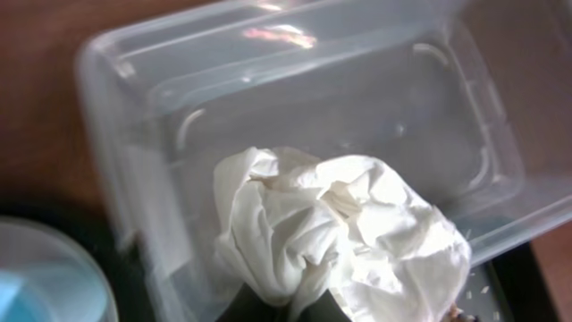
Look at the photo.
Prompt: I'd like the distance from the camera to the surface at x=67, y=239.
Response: About 222 mm.

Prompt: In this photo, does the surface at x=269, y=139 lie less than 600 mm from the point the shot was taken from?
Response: Yes.

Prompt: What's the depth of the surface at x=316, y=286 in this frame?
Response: About 69 mm.

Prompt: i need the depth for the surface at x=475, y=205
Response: About 278 mm.

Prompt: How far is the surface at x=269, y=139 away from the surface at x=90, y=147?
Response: About 155 mm.

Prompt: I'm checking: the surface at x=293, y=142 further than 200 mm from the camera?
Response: Yes.

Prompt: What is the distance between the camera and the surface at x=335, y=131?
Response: About 276 mm.

